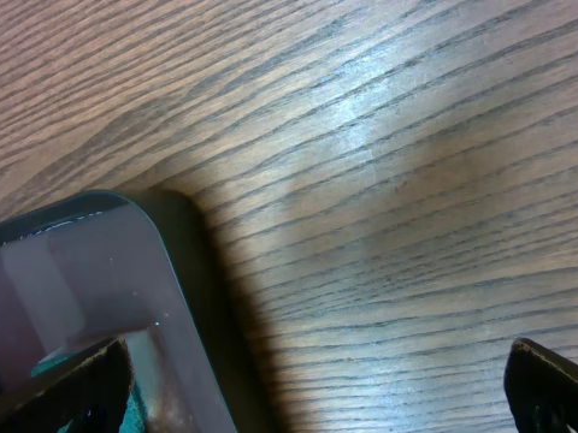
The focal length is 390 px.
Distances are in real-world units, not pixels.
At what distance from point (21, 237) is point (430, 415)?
0.231m

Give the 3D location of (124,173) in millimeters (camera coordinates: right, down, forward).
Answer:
(-80, -21, 198)

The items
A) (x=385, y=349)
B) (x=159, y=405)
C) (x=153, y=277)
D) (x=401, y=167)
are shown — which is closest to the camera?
(x=401, y=167)

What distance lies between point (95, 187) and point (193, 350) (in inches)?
3.85

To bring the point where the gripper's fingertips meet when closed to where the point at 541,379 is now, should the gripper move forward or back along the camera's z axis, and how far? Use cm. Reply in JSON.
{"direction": "back", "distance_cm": 1.8}

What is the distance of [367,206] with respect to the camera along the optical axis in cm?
16.8

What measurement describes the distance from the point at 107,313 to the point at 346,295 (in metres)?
0.131

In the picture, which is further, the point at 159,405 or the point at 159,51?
the point at 159,405

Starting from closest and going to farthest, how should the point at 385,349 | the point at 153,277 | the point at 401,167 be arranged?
the point at 401,167, the point at 385,349, the point at 153,277

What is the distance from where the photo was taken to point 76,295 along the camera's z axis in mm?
221

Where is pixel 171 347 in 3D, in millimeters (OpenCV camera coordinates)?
(-62, 69, 212)

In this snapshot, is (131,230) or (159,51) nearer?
(159,51)

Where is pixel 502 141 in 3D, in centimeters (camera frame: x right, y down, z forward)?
(8.5, -3.0, 14.8)

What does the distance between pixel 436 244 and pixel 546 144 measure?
0.058 metres

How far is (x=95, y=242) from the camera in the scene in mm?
208

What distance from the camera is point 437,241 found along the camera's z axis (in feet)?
0.537

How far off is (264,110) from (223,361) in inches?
4.36

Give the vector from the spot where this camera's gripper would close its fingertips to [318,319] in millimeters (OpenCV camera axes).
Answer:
(8, 15, 93)

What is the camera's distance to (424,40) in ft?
0.483

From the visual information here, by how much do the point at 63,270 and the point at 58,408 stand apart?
0.166 meters

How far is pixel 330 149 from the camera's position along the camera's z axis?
167mm

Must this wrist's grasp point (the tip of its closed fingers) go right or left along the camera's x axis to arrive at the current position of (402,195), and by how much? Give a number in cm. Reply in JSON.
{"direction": "right", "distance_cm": 4.2}

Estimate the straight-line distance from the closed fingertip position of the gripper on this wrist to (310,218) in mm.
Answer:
89

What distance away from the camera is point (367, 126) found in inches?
6.33

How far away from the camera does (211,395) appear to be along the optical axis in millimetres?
212

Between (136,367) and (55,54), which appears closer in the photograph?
(55,54)

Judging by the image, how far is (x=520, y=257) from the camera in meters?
0.156
